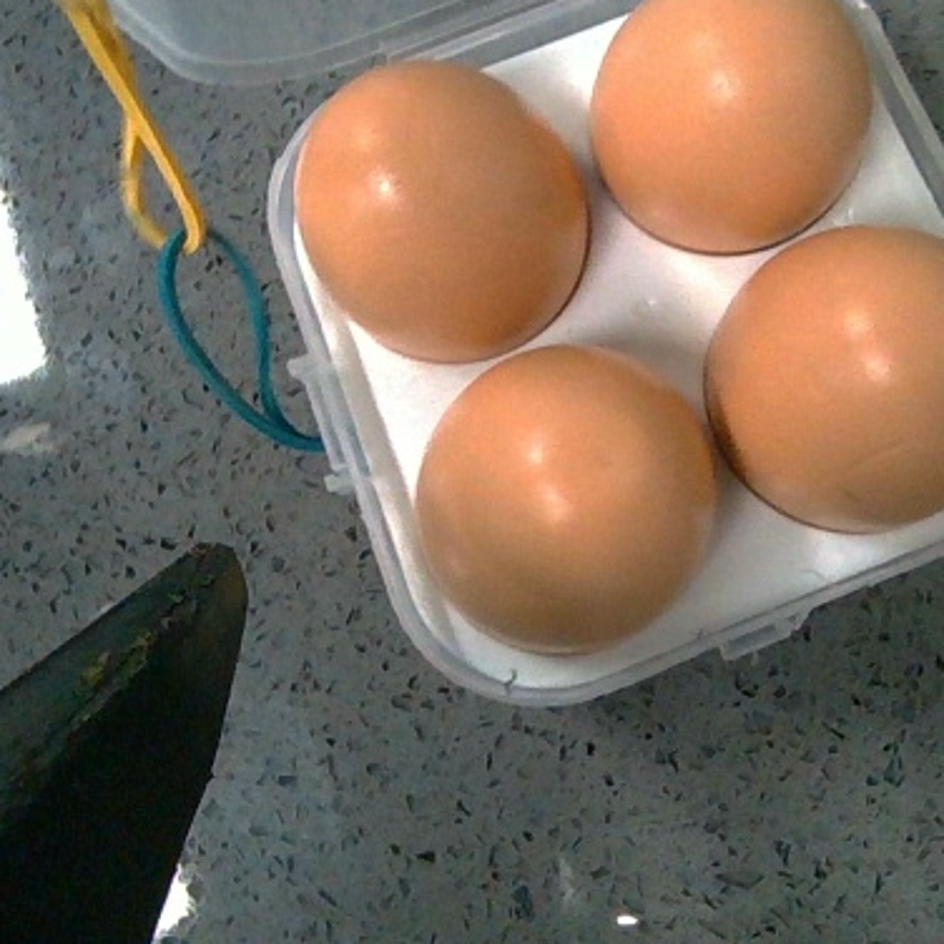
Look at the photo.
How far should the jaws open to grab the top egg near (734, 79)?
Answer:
Approximately 4.1 centimeters.
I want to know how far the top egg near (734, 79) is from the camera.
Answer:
Approximately 13.0 centimeters.
